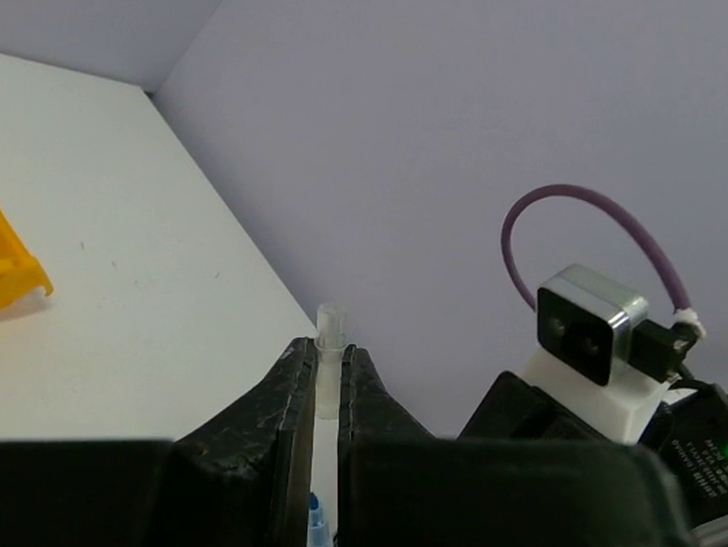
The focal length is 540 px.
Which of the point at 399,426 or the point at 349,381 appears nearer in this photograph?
the point at 399,426

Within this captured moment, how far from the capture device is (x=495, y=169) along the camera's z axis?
704 mm

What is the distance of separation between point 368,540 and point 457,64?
744 millimetres

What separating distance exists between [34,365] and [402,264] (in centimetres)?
48.0

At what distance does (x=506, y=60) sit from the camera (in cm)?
68.3

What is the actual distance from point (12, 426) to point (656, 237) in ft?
2.233

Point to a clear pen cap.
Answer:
(329, 336)

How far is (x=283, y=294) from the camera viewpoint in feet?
2.574

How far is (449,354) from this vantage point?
75.9 centimetres

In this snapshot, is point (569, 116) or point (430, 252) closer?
point (569, 116)

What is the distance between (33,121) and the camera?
617mm

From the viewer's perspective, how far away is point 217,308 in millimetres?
651

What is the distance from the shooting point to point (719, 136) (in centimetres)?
60.5

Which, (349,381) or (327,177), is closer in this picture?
(349,381)

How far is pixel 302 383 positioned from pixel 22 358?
1.356ft

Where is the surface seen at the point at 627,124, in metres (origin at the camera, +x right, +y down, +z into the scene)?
(0.310, -0.175, 0.639)

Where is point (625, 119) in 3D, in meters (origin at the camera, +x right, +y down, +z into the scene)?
(0.307, -0.181, 0.640)

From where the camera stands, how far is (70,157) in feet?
2.057
